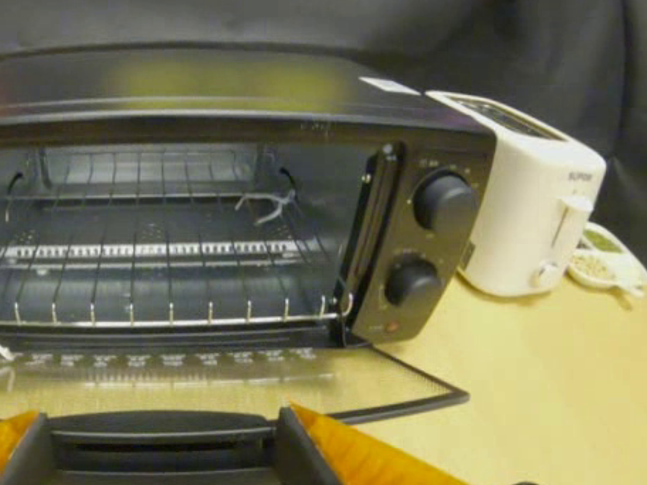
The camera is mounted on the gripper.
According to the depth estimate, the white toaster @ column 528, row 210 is 37 cm from the camera.
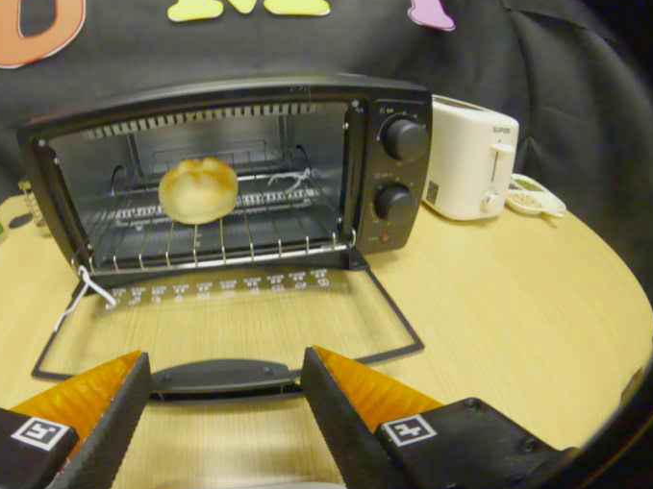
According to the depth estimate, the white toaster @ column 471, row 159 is 34 cm from the camera.
